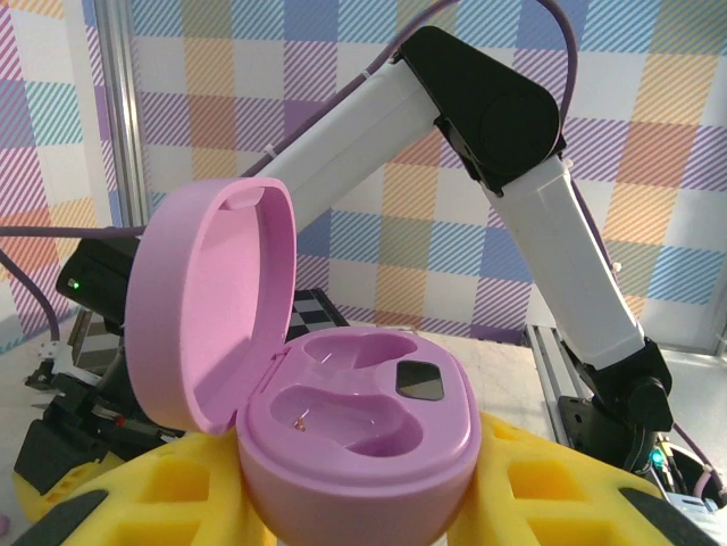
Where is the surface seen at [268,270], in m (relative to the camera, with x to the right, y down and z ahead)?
(-0.021, -0.001, 0.106)

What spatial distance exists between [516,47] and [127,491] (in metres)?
0.727

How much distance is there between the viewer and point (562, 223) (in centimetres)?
34.2

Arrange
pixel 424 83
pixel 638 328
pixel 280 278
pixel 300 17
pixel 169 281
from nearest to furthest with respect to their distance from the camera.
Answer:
pixel 169 281, pixel 280 278, pixel 424 83, pixel 638 328, pixel 300 17

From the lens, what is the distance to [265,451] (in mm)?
63

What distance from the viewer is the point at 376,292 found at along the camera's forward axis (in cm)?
80.7

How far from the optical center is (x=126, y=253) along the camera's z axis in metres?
0.372

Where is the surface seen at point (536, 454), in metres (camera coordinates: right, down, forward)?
(0.028, 0.028, 0.070)

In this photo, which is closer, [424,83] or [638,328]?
[424,83]

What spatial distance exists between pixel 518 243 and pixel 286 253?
11.65 inches

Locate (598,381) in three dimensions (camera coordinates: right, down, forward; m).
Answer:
(0.215, 0.095, 0.394)

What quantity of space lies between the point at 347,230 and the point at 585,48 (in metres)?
0.445

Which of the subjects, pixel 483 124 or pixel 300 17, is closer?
pixel 483 124

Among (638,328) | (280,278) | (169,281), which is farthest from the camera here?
(638,328)

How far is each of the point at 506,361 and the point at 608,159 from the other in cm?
33.6

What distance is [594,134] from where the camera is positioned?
0.653 meters

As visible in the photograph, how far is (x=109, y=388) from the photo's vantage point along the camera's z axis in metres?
0.353

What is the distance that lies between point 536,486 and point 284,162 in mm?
298

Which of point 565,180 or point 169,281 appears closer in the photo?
point 169,281

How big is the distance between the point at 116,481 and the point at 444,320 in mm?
757

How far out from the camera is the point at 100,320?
0.606 m

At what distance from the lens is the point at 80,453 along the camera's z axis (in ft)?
1.060

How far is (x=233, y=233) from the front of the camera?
8.7cm
